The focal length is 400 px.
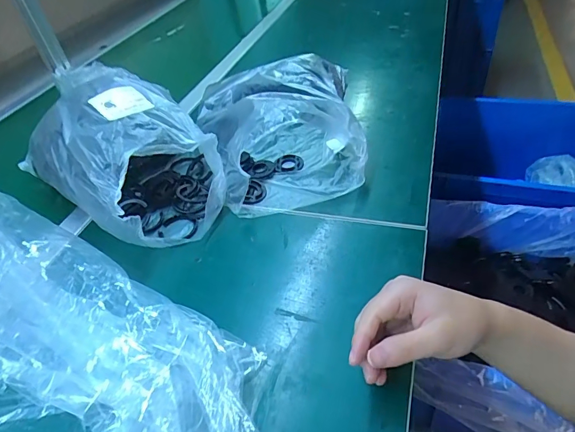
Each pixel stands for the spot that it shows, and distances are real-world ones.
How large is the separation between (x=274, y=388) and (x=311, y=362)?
4.0 centimetres

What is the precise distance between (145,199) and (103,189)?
3.97 inches

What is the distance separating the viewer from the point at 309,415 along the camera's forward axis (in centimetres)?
33.3

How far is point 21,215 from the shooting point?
0.508 meters

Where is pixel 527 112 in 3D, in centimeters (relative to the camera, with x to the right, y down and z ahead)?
(66.8, -28.7, 110.2)

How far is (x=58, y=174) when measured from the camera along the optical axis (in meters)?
0.516

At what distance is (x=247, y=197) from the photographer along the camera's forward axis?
534mm

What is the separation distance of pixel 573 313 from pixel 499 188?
303 mm

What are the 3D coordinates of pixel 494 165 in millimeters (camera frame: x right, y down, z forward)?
(619, -150, 1183)

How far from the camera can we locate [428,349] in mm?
302

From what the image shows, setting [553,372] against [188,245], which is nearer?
[553,372]

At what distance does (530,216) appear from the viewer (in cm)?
86.4

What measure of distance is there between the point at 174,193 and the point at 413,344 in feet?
1.209

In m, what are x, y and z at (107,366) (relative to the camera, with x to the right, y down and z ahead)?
(-0.152, 0.127, 0.335)

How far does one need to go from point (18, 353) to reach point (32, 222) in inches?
7.97

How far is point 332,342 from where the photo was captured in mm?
375

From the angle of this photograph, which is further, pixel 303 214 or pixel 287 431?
pixel 303 214

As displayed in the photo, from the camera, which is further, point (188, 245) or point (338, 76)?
point (338, 76)

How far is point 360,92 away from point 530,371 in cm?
50.9

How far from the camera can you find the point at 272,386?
35.6 centimetres

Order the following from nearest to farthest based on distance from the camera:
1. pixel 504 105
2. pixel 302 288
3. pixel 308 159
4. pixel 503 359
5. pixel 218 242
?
pixel 503 359 → pixel 302 288 → pixel 218 242 → pixel 308 159 → pixel 504 105

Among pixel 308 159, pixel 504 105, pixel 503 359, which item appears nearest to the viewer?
pixel 503 359

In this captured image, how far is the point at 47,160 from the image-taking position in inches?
20.65
